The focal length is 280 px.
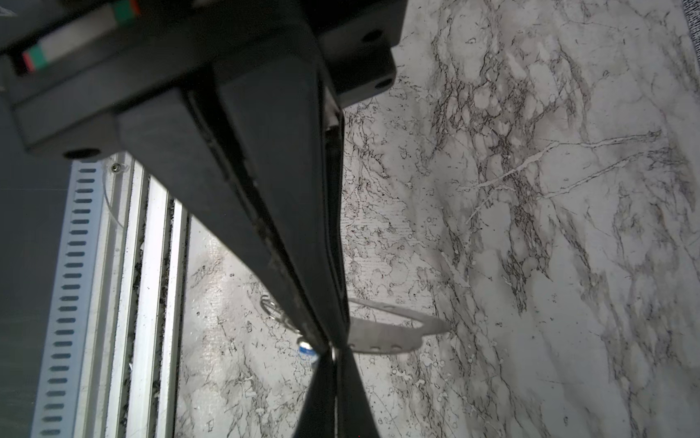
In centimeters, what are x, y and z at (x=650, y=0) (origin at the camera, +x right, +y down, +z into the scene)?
(45.6, -31.1, 42.1)

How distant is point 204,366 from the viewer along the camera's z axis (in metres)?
0.29

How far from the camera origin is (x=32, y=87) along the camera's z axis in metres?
0.06

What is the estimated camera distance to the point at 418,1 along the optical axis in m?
0.38

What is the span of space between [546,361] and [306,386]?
274 mm

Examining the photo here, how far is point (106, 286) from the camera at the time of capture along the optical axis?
291 mm

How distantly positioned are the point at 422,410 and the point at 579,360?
0.19 meters

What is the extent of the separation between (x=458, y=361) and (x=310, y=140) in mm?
335

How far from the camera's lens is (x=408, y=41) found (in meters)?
0.37

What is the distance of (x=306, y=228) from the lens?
0.07 meters

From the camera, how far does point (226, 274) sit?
1.006 ft

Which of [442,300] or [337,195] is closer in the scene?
[337,195]

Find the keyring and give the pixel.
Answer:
(388, 330)

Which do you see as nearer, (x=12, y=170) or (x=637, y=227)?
(x=12, y=170)

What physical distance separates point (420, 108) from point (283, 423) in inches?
14.86

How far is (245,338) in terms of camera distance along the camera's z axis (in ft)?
0.99

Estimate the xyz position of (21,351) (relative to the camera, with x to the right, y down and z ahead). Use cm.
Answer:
(-33.9, 12.8, 27.6)

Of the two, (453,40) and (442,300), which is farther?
(453,40)
